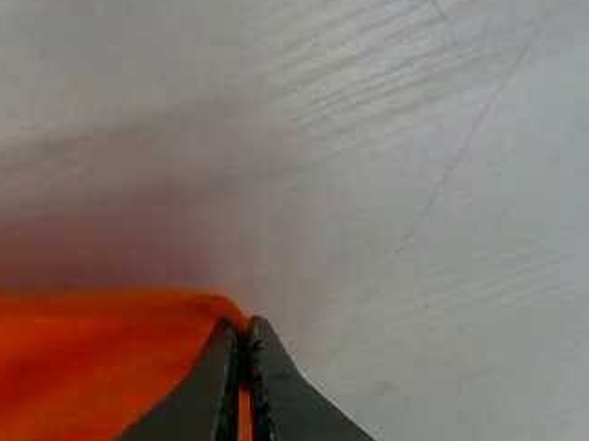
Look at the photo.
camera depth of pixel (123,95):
16.6 centimetres.
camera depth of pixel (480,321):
21.2 centimetres.
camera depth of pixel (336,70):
17.0 centimetres.
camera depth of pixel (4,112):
16.4 centimetres.
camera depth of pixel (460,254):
20.0 centimetres.
